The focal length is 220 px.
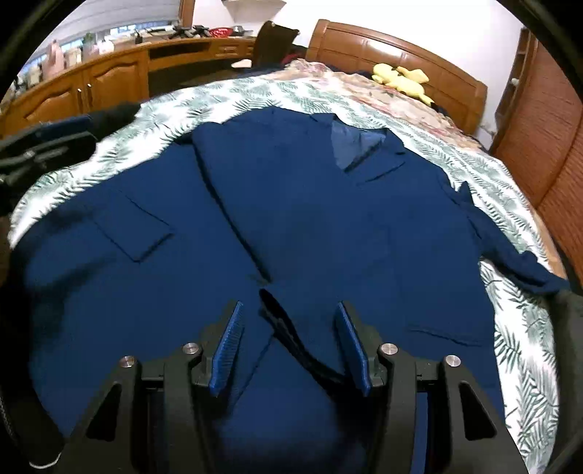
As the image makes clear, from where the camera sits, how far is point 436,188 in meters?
0.35

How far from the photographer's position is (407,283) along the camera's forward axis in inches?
8.13

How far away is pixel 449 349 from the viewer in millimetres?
160

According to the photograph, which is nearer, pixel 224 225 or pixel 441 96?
pixel 224 225

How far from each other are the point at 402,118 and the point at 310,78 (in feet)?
1.88

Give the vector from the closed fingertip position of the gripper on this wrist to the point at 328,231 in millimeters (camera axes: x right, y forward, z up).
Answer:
(36, 95, 52)

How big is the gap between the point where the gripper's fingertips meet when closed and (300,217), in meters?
0.12

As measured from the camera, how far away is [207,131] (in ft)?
1.07

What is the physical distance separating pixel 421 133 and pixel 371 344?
85.4cm

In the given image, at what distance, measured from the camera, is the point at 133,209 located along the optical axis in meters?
0.20

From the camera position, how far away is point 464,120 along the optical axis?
1114 mm

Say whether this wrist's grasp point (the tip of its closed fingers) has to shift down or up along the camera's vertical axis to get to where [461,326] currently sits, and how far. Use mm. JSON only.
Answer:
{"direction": "down", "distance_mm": 48}

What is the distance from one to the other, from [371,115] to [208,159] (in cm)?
62.5

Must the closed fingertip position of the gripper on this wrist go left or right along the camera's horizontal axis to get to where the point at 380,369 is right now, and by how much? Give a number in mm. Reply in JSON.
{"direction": "right", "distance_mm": 32}

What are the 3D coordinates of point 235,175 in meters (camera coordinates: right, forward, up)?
(-0.067, 0.262, 0.088)

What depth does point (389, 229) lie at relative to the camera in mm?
257

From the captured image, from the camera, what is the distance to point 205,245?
19.3 centimetres

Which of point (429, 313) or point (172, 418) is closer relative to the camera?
point (172, 418)

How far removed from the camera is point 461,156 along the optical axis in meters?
0.58

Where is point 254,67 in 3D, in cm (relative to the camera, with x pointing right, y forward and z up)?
(-21.2, 98.7, 104.6)

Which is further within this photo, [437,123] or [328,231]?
[437,123]

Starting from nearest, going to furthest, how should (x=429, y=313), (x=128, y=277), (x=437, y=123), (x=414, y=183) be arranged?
(x=128, y=277) < (x=429, y=313) < (x=414, y=183) < (x=437, y=123)

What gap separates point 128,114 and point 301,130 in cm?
41.9

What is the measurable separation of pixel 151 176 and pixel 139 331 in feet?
0.65

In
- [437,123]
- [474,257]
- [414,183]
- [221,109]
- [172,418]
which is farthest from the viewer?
[437,123]

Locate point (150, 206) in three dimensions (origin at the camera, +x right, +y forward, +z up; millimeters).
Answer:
(-150, 205, 43)

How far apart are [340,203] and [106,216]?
272 millimetres
